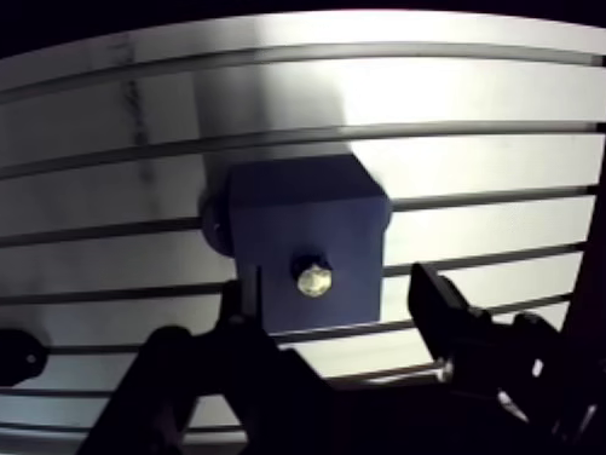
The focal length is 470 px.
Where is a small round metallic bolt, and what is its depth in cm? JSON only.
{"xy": [313, 282], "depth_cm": 22.4}
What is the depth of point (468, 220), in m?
0.298
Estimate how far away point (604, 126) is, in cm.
27.4
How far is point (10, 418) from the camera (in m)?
0.380
